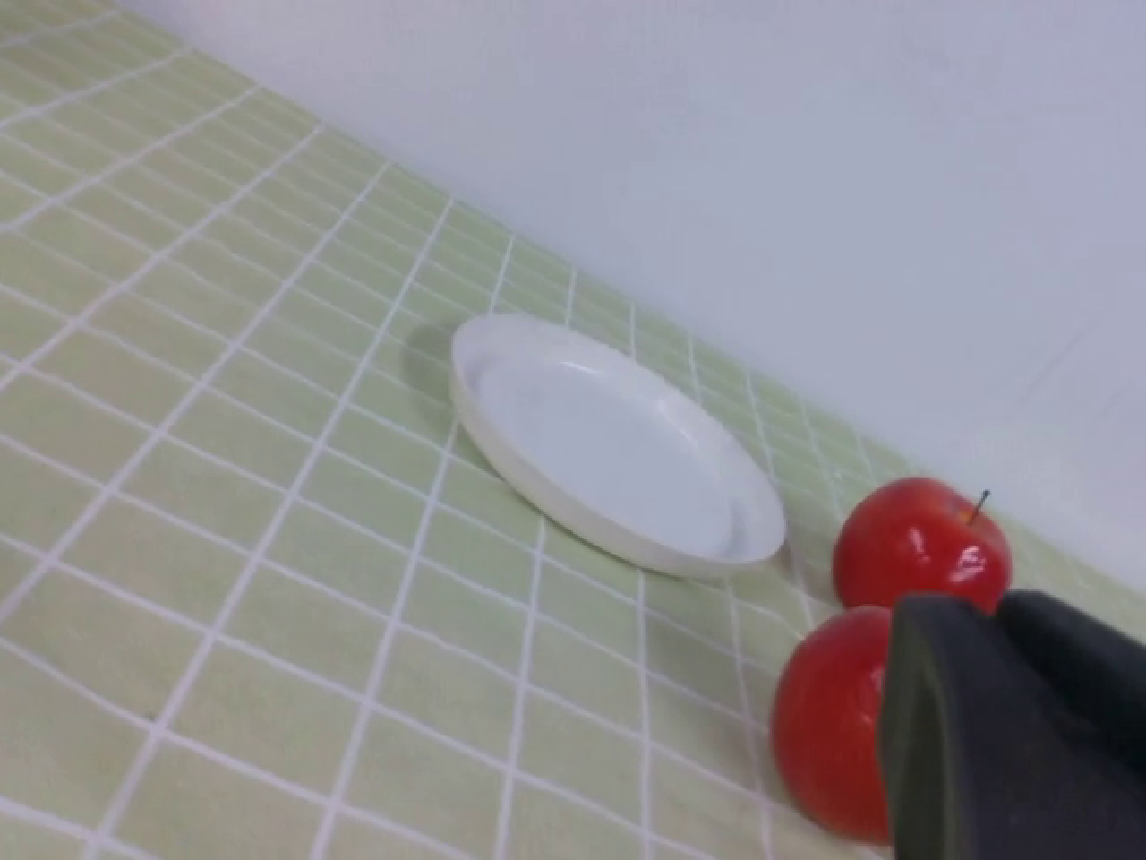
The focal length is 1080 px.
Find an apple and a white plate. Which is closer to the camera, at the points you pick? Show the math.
Apple: pixel (917, 536), depth ≈ 52.2 cm
White plate: pixel (582, 429), depth ≈ 58.4 cm
Compare the depths: 52.2 < 58.4
Closer: apple
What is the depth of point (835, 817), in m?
0.387
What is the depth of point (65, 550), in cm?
33.5
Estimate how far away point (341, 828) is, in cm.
29.9
